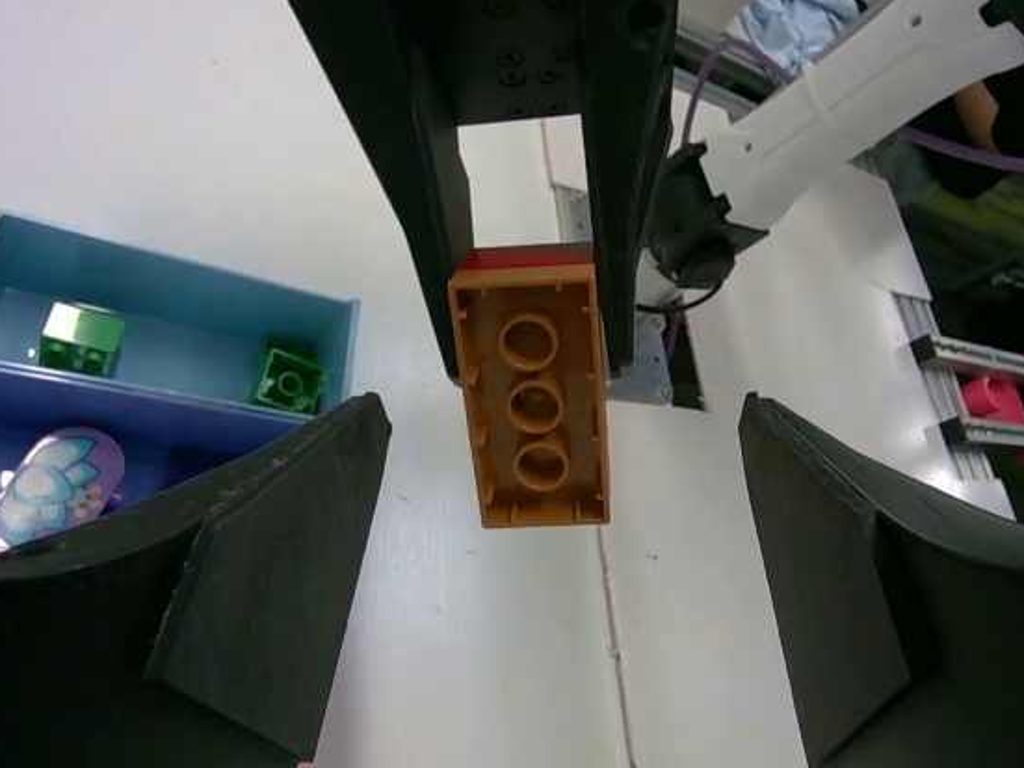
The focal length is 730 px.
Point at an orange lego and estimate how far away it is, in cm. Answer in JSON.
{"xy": [525, 302], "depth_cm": 16.1}
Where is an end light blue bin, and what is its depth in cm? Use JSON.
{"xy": [173, 400], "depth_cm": 33.3}
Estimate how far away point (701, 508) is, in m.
0.580
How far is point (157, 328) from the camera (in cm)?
40.5
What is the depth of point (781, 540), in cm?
11.9
